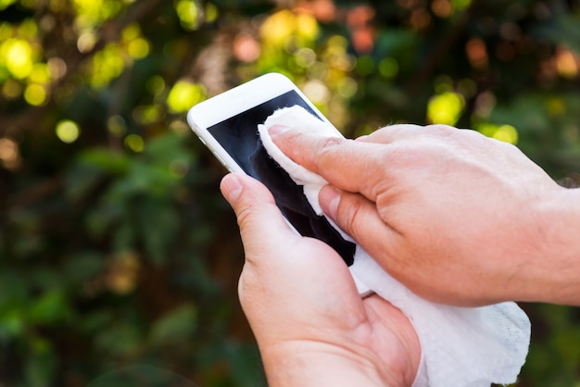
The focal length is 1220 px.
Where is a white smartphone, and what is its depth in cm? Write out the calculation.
Location: (254, 160)
Edges: (224, 92), (361, 293)
Apparent span = sqrt((361 - 224)^2 + (293 - 92)^2) = 243 px
True span ≈ 13.0 cm
Depth = focal length * true span / apparent span = 1220 * 13.0 / 243 = 65.3 cm
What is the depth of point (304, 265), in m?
0.582
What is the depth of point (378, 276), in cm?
59.9
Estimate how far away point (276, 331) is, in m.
0.579
